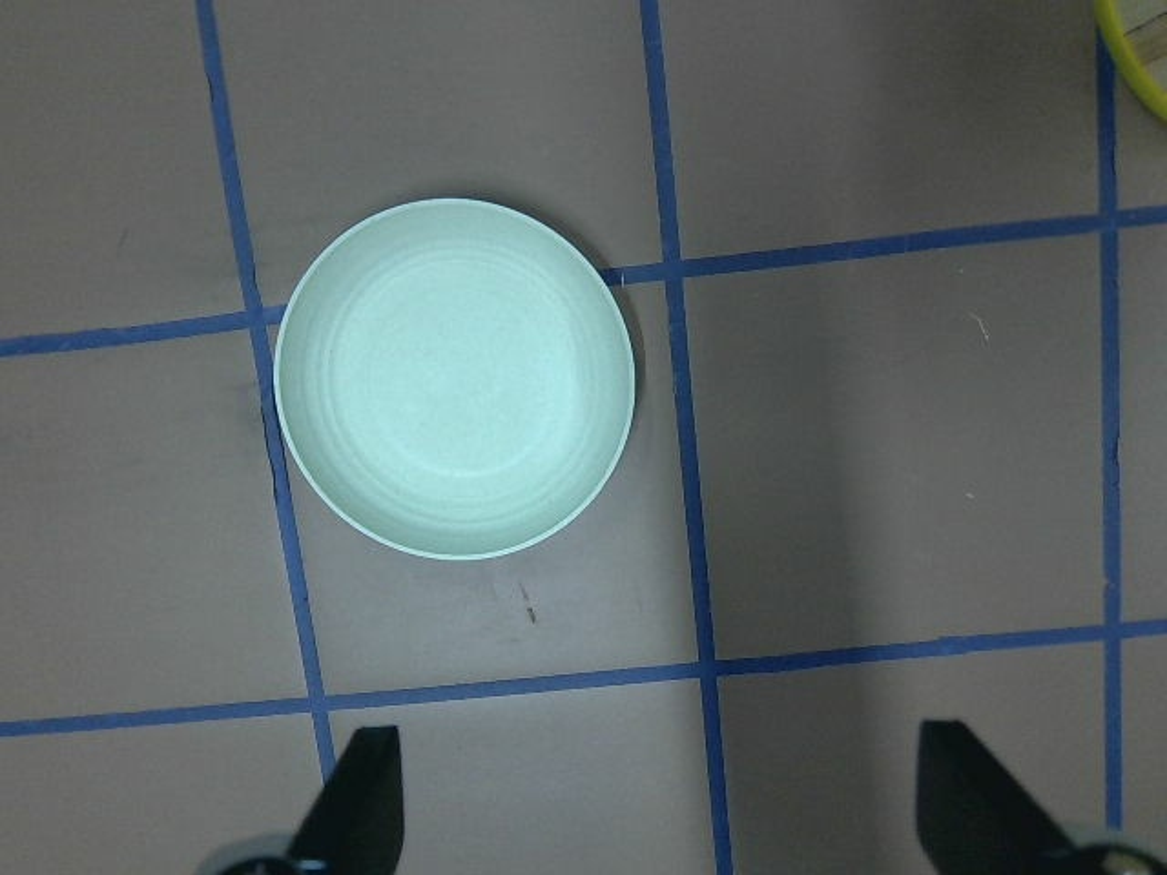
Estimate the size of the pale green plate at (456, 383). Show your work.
Physical size ~ 19.9 cm
Edge pixels: (454, 199), (454, 558)
Size in the image = 558 - 199 = 359 px
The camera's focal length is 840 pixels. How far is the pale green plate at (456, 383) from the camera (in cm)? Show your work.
Depth = focal length * physical size / size in the image = 840 * 19.9 / 359 = 46.6 cm
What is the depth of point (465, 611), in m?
0.512
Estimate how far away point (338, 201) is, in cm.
47.7
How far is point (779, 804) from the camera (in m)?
0.525
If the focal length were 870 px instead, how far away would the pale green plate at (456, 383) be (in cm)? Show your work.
Depth = focal length * physical size / size in the image = 870 * 19.9 / 359 = 48.2 cm
